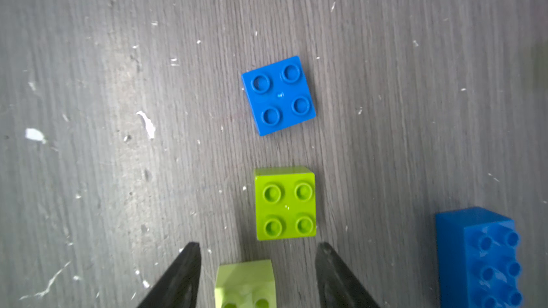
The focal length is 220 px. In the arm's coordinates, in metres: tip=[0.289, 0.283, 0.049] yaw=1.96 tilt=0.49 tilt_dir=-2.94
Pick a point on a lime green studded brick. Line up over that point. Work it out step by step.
Lime green studded brick: pixel (285, 203)
Spot straight below the gripper: (263, 237)
Gap right in the picture ≈ 0.011 m
Gap up in the picture ≈ 0.015 m
Picture right, in the arm's axes = (cos(yaw), sin(yaw)) = (cos(1.96), sin(1.96)) = (-0.379, 0.925)
Picture up, in the arm's axes = (-sin(yaw), cos(yaw)) = (-0.925, -0.379)
Move = gap right × picture right + gap up × picture up = 0.011 × (-0.379, 0.925) + 0.015 × (-0.925, -0.379) = (-0.018, 0.004) m
Target = tip + move = (0.289, 0.283) + (-0.018, 0.004) = (0.271, 0.287) m
Length of the move = √((-0.018)² + 0.004²) = 0.018 m
Lined up before moving (within 0.02 m)? 0.018 < 0.02, so yes
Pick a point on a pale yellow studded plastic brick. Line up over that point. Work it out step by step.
Pale yellow studded plastic brick: pixel (245, 290)
Spot straight below the gripper: (263, 237)
Gap right in the picture ≈ -0.009 m
Gap up in the picture ≈ -0.027 m
Picture right, in the arm's axes = (cos(yaw), sin(yaw)) = (cos(1.96), sin(1.96)) = (-0.379, 0.925)
Picture up, in the arm's axes = (-sin(yaw), cos(yaw)) = (-0.925, -0.379)
Move = gap right × picture right + gap up × picture up = -0.009 × (-0.379, 0.925) + (-0.027) × (-0.925, -0.379) = (0.028, 0.002) m
Target = tip + move = (0.289, 0.283) + (0.028, 0.002) = (0.317, 0.285) m
Length of the move = √(0.028² + 0.002²) = 0.028 m
Lined up before moving (within 0.02 m)? 0.028 ≥ 0.02, so no
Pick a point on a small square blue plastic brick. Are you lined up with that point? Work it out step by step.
Small square blue plastic brick: pixel (278, 96)
Spot straight below the gripper: (263, 237)
Gap right in the picture ≈ 0.007 m
Gap up in the picture ≈ 0.065 m
Picture right, in the arm's axes = (cos(yaw), sin(yaw)) = (cos(1.96), sin(1.96)) = (-0.379, 0.925)
Picture up, in the arm's axes = (-sin(yaw), cos(yaw)) = (-0.925, -0.379)
Move = gap right × picture right + gap up × picture up = 0.007 × (-0.379, 0.925) + 0.065 × (-0.925, -0.379) = (-0.063, -0.018) m
Target = tip + move = (0.289, 0.283) + (-0.063, -0.018) = (0.226, 0.265) m
Length of the move = √((-0.063)² + (-0.018)²) = 0.066 m
Lined up (within 0.02 m)? 0.066 ≥ 0.02, so no
